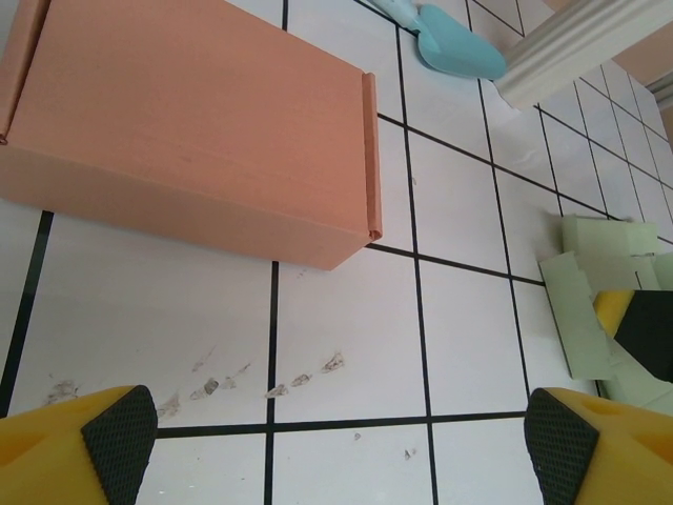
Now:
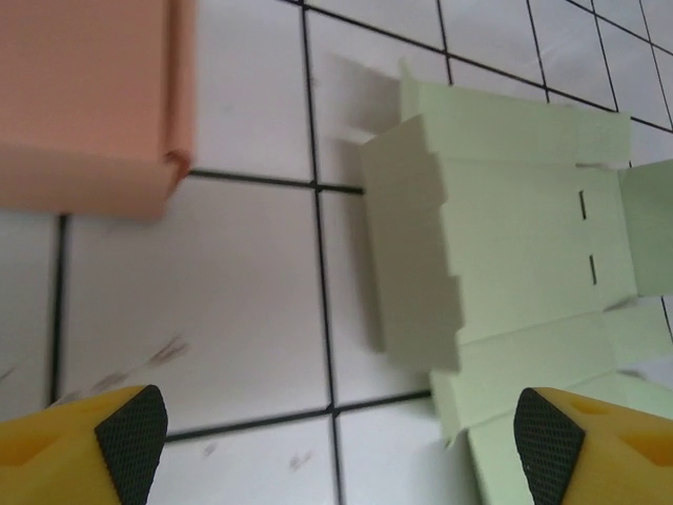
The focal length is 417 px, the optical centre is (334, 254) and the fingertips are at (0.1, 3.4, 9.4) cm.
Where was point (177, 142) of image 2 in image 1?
[375, 226]
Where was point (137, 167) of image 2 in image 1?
[351, 239]
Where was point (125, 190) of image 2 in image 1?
[329, 251]
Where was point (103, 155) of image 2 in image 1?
[339, 230]
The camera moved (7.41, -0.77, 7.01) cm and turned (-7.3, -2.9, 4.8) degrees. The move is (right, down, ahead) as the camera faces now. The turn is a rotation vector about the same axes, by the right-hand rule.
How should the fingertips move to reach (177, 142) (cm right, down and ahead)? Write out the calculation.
Match in image 1: (375, 226)
Lens distortion: small
Without the rotation = (375, 226) rotated by (7.3, 2.9, -4.8) degrees = (393, 167)
Shift in x = 393 - 177 = 216 px
Pixels from centre = 393 - 334 = 59 px
Depth = (focal length * move right - pixels from centre * move ahead) / shift = (417 * 7.41 - 59 * 7.01) / 216 = (3089.97 - 413.59) / 216 = 2676.38 / 216 = 12.4 cm
Right of the camera = (x - centre x) * depth / focal length = (177 - 334) * 12.4 / 417 = -4.7 cm
Down from the camera = (y - centre y) * depth / focal length = (142 - 254) * 12.4 / 417 = -3.3 cm
Offset = (right, down, depth) - fingertips = (-4.7, -3.3, 12.4) - (0.1, 3.4, 9.4) = (-4.8, -6.7, 3.0) cm
Would closing now pinch that exact spot? no
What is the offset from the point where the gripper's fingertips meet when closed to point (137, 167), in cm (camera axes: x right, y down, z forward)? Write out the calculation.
Match in image 1: (351, 239)
Lens distortion: small
Without the rotation = (351, 239) rotated by (7.3, 2.9, -4.8) degrees = (369, 183)
Shift in x = 369 - 137 = 232 px
Pixels from centre = 369 - 334 = 35 px
Depth = (focal length * move right - pixels from centre * move ahead) / shift = (417 * 7.41 - 35 * 7.01) / 232 = (3089.97 - 245.35) / 232 = 2844.62 / 232 = 12.3 cm
Right of the camera = (x - centre x) * depth / focal length = (137 - 334) * 12.3 / 417 = -5.8 cm
Down from the camera = (y - centre y) * depth / focal length = (167 - 254) * 12.3 / 417 = -2.6 cm
Offset = (right, down, depth) - fingertips = (-5.8, -2.6, 12.3) - (0.1, 3.4, 9.4) = (-5.9, -6.0, 2.9) cm
Would closing now pinch that exact spot? no
